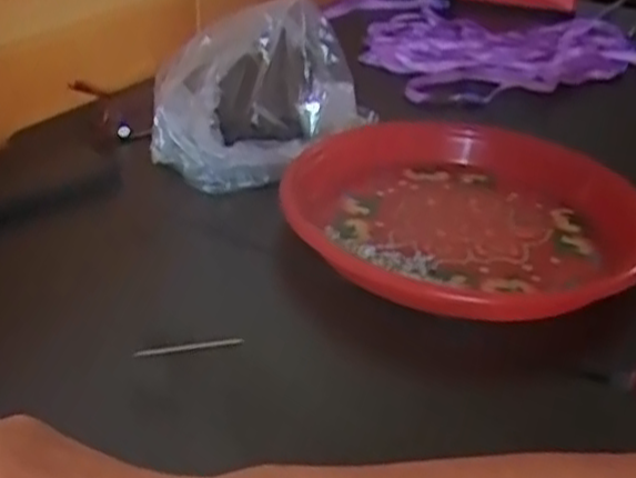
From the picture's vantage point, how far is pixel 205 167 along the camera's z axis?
1.841 ft

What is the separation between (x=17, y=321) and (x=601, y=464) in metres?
0.503

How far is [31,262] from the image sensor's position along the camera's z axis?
25.34 inches

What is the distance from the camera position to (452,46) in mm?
818

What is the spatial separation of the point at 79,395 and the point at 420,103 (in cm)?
39.6

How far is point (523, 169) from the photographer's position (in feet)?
2.002

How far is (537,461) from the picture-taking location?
308 mm

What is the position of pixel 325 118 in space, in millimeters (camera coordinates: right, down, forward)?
(6, -90, 613)

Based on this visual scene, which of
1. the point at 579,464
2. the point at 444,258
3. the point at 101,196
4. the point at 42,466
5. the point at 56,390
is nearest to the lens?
the point at 42,466

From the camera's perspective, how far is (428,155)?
65.1 centimetres

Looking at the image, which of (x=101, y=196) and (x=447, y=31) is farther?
(x=447, y=31)

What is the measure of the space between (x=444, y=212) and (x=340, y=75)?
0.131m

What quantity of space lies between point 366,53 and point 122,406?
0.408 metres

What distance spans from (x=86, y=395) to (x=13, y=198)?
0.584ft

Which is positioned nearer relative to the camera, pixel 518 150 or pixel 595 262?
pixel 595 262

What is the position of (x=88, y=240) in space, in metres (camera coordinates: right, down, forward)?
(-0.175, 0.001, 0.614)

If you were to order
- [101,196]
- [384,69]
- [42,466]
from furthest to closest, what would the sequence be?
[384,69], [101,196], [42,466]

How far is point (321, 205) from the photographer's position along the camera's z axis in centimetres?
55.1

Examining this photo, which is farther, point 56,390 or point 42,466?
point 56,390

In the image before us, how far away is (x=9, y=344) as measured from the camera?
2.235 feet

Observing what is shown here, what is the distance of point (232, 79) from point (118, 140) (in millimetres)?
116

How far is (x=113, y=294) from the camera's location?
2.060 ft

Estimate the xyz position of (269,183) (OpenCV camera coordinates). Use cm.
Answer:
(-3.5, -4.0, 59.2)
